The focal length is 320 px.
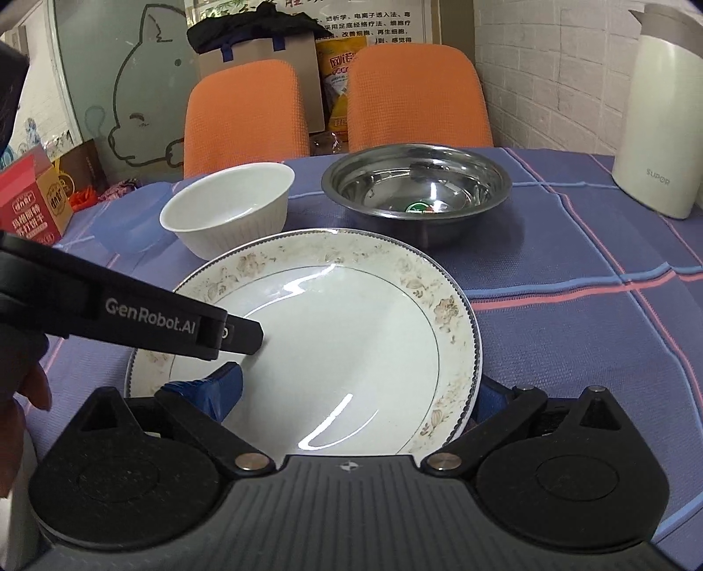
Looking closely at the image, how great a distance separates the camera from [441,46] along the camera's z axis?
25.96 inches

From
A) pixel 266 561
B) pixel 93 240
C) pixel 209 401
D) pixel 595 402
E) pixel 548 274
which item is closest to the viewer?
pixel 266 561

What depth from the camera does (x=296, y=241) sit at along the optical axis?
0.617ft

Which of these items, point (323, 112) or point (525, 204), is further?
point (323, 112)

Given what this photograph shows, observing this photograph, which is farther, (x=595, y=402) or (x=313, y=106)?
(x=313, y=106)

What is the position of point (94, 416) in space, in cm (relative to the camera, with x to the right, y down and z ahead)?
(-6.8, 3.5, 6.2)

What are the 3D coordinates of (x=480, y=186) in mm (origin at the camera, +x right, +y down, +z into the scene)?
(99, -76, 228)

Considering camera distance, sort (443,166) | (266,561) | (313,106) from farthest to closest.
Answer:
(313,106) → (443,166) → (266,561)

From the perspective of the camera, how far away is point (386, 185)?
26.7 centimetres

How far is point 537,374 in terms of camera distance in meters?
0.144

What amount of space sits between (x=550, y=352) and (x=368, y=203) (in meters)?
0.177

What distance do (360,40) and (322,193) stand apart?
40.08 inches

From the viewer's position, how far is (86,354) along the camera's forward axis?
0.603 ft

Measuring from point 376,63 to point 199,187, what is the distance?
2.146 feet

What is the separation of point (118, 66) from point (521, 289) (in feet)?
5.604

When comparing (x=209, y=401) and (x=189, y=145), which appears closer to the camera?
(x=209, y=401)

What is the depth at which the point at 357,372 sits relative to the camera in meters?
0.143

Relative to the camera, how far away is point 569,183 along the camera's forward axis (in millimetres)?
296

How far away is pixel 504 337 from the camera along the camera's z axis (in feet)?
0.540

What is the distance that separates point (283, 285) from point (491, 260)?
5.52 inches

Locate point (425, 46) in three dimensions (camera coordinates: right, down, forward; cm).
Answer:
(19.0, -61.5, 66.0)

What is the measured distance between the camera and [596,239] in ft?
0.719

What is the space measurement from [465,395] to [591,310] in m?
0.131
